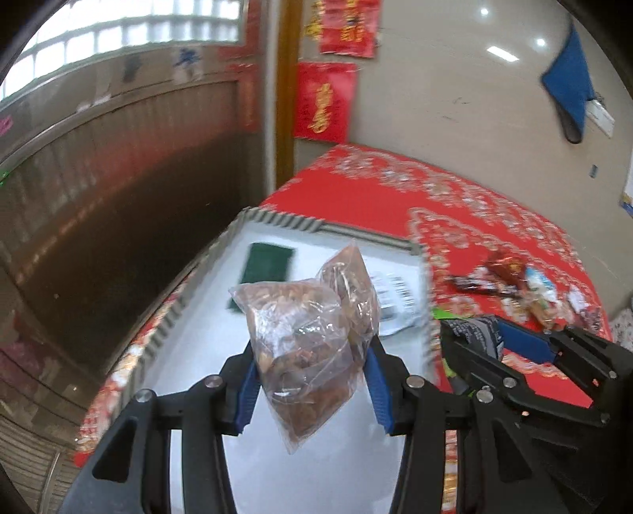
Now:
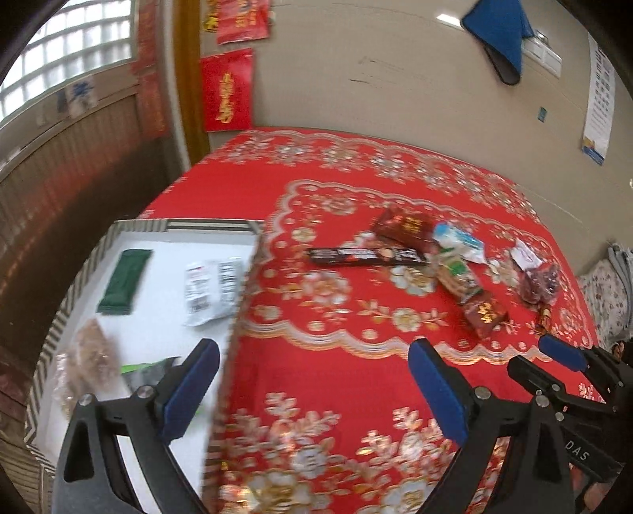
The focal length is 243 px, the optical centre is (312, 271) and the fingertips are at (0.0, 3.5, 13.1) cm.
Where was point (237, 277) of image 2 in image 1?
[411, 292]
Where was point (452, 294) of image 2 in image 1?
[540, 324]
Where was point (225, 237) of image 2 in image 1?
[386, 253]
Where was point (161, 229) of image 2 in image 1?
[309, 229]
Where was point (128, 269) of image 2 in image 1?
[269, 265]
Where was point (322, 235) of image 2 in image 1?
[452, 264]
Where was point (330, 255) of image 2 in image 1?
[467, 283]
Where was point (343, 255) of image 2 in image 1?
[476, 285]
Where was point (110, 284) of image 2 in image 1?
[245, 277]
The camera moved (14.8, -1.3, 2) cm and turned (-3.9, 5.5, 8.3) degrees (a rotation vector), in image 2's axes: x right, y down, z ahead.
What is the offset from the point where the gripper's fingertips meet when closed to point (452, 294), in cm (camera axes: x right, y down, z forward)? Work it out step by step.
Same point in image 1: (540, 324)
Lens distortion: too large to triangulate
Estimated depth ≈ 23.0 cm
Right of the camera ≈ 15.0 cm
Down from the camera ≈ 2.4 cm
From the fingertips = (right, down, depth) − fingertips = (15.0, 2.4, 23.0) − (0.0, 3.5, 13.1) = (15.0, -1.1, 9.9) cm
Between the fingers? no
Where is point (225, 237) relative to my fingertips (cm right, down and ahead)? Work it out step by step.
Same point in image 1: (386, 253)
Lens distortion: small
Without the rotation = (386, 253) rotated by (3.9, -5.5, -8.3) degrees = (357, 228)
Disparity in x = 357 − 225 = 132 px
Pixels from centre = 357 − 312 = 45 px
Depth = (focal length × move right − pixels from centre × move ahead) / disparity = (243 × 14.8 − 45 × 2) / 132 = (3596.4 − 90) / 132 = 3506.4 / 132 = 26.6 cm
Right of the camera ≈ -10.0 cm
Down from the camera ≈ -3.9 cm
From the fingertips = (right, down, depth) − fingertips = (-10.0, -3.9, 26.6) − (0.0, 3.5, 13.1) = (-10.0, -7.4, 13.5) cm
Between the fingers? no
